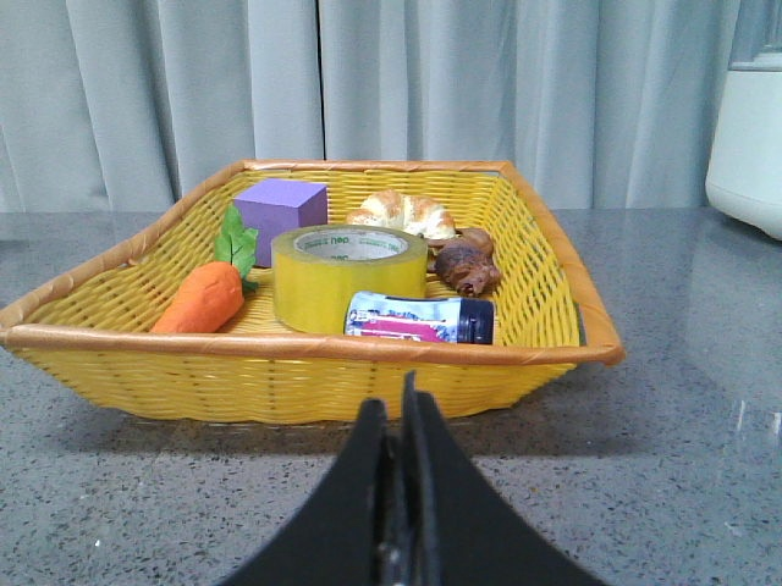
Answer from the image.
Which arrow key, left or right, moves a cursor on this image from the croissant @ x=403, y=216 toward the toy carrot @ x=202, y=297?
left
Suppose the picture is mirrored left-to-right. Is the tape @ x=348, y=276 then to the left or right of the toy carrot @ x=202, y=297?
left
